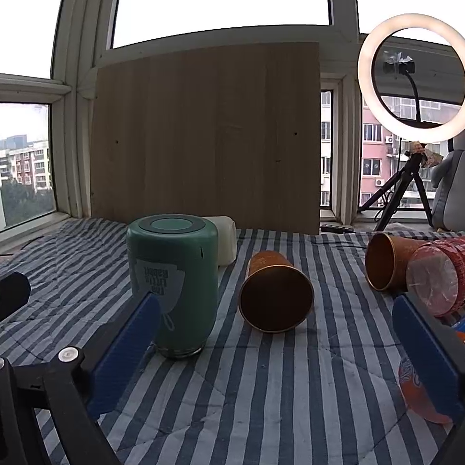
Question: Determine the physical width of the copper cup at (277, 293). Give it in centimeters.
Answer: Close to 7.1 centimeters.

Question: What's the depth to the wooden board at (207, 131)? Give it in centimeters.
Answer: 59.6 centimeters or so.

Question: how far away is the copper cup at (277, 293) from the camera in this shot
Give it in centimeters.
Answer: That's 29.0 centimeters.

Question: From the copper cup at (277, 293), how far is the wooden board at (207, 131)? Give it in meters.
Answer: They're about 0.419 meters apart.

